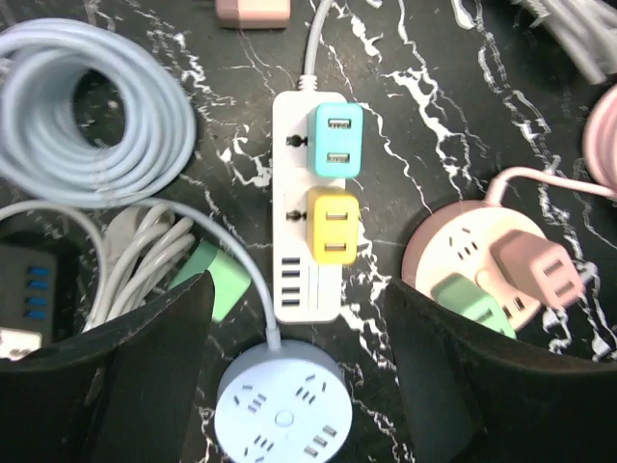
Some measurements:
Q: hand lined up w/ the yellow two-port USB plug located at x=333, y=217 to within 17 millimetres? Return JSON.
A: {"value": false}
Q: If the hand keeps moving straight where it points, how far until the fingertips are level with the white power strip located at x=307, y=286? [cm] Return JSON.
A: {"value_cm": 6.2}
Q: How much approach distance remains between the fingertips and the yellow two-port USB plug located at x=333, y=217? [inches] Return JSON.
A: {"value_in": 2.5}
